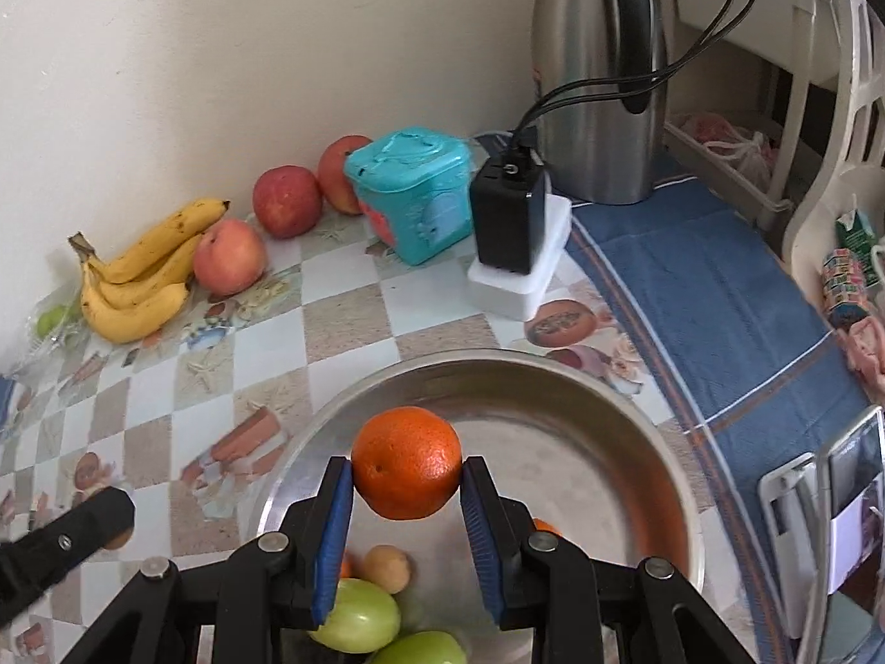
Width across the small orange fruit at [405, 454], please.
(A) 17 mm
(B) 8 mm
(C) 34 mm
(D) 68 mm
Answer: C
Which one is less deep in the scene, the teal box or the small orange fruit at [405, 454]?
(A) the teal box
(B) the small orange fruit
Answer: B
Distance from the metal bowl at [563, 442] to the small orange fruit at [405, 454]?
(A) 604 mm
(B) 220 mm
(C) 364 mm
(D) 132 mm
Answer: D
